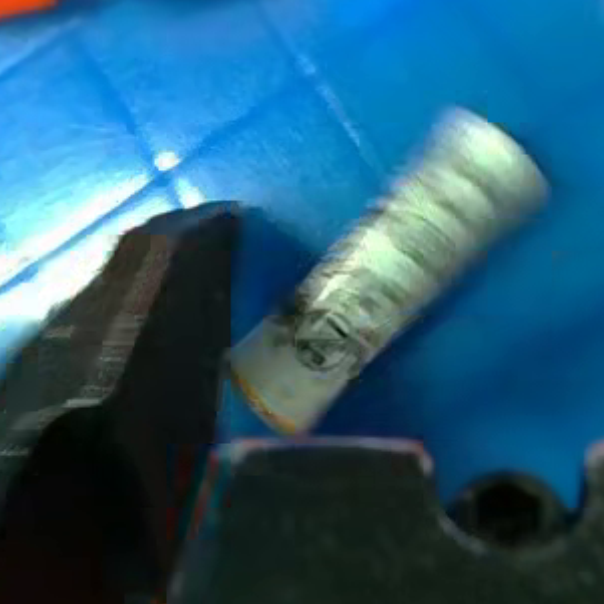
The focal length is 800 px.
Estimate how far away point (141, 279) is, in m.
0.075
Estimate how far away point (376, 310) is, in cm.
10.0
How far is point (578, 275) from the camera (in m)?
0.108
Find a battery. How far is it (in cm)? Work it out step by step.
Location: (474, 183)
Opposite edges: (251, 402), (512, 141)
Size in the image = sqrt((512 - 251)^2 + (402 - 141)^2) = 369 px
Physical size ≈ 4.7 cm
Depth = focal length * physical size / size in the image = 800 * 4.7 / 369 = 10.2 cm
